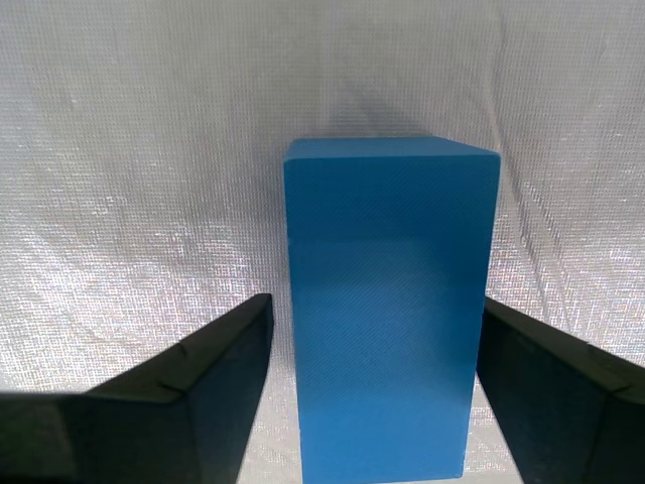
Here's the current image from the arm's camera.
In this photo, does the blue block @ (388, 313) lie less than 4 cm from the point the shot was taken from? Yes or no?
no

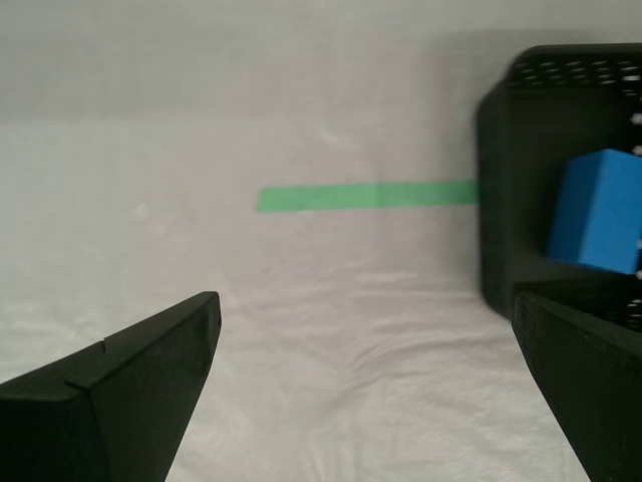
In this photo, does the basket @ (502, 201) lie less than 20 cm from the point the shot was taken from? Yes or no?
no

